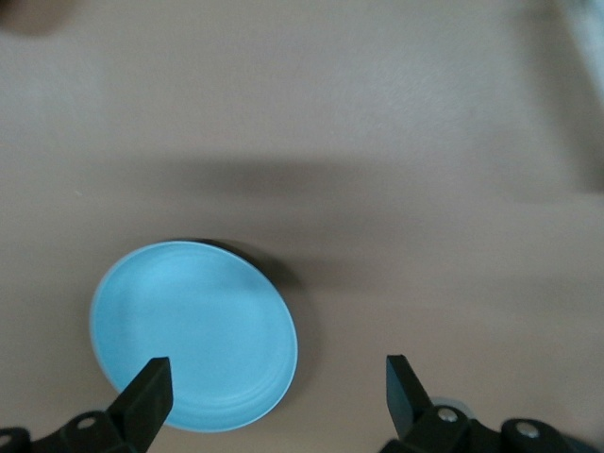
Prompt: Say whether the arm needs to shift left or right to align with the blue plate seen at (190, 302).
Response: left

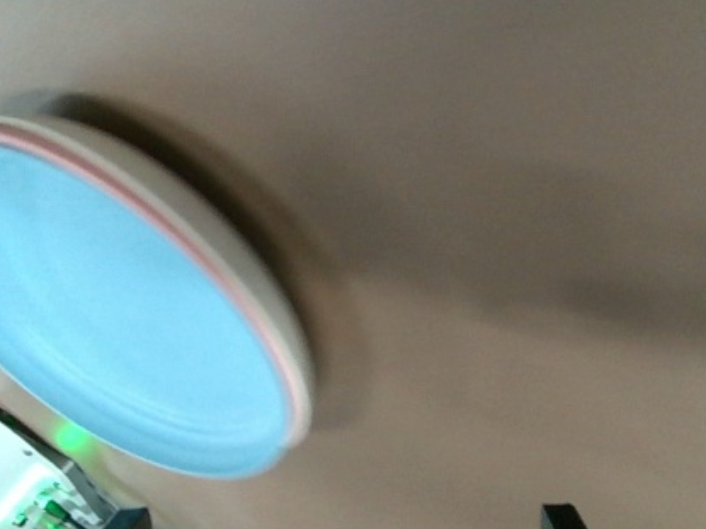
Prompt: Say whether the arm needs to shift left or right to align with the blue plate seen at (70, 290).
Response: left

